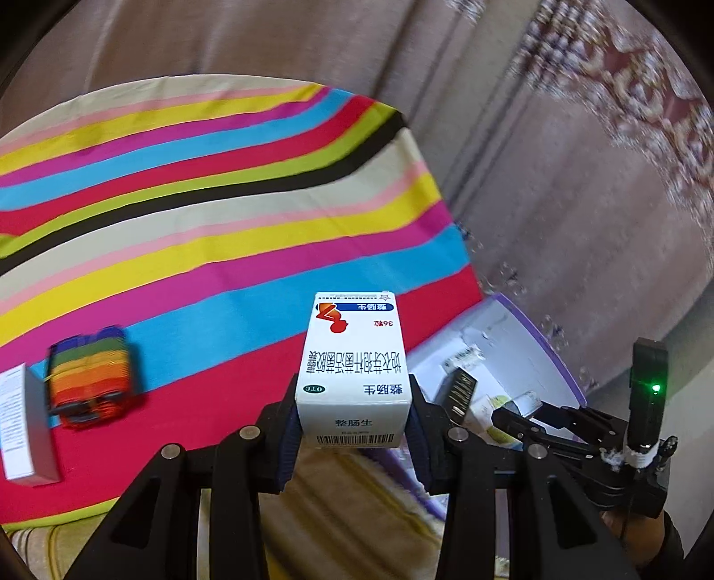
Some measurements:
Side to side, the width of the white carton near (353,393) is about 4.1 centimetres.
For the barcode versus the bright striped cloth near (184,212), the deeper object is the bright striped cloth.
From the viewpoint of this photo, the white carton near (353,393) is 9.4 centimetres away.
